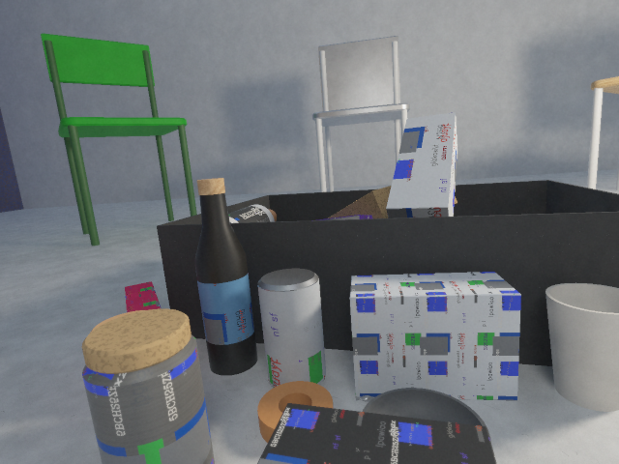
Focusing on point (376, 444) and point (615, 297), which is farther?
point (615, 297)

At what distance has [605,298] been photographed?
35.2 centimetres

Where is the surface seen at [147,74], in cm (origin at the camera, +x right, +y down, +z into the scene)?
(-77.5, -75.2, 171.3)

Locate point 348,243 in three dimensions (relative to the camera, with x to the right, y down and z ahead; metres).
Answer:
(0.047, 0.013, 0.431)

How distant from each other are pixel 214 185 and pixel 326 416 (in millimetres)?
265

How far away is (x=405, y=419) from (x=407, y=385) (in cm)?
13.6

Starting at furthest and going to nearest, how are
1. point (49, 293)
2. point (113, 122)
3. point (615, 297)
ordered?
point (113, 122) → point (49, 293) → point (615, 297)

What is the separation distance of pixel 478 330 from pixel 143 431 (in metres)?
0.287

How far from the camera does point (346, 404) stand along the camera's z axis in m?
0.359

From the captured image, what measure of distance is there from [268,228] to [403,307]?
0.652 feet

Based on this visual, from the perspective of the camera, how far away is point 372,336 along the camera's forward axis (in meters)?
0.353

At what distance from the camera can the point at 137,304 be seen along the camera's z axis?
17.34 inches

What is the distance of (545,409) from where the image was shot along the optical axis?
331 millimetres

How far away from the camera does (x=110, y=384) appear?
8.33 inches

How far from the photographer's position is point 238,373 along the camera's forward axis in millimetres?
428

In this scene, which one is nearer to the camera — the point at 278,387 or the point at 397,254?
the point at 278,387

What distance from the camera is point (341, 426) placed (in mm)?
229

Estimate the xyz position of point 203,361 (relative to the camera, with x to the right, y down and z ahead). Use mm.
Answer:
(-137, 167, 463)

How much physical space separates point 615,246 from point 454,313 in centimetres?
17.9

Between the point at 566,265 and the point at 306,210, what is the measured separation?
1.852 ft

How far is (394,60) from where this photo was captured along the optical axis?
1.872 meters

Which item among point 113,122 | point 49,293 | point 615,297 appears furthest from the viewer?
point 113,122
